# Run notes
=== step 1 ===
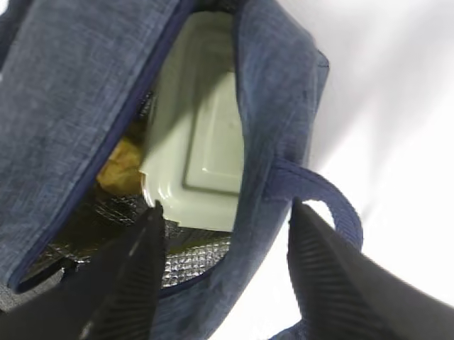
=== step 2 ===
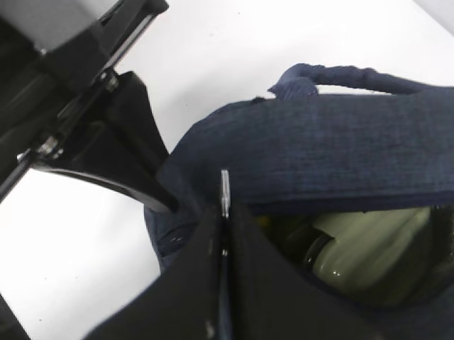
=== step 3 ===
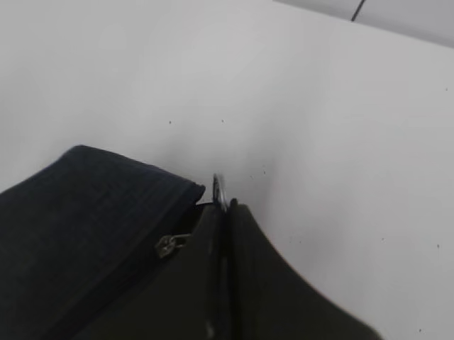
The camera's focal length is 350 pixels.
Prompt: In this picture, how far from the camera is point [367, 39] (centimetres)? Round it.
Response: 39 cm

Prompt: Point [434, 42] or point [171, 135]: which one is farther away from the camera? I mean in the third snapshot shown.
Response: point [434, 42]

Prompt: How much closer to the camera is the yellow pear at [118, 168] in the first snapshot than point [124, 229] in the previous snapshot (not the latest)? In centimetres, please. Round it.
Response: 4 cm

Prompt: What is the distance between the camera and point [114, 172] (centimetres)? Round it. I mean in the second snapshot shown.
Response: 16 cm

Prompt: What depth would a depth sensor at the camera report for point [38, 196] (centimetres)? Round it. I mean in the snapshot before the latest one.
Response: 32 cm

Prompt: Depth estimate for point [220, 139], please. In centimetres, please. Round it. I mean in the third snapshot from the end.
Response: 24 cm

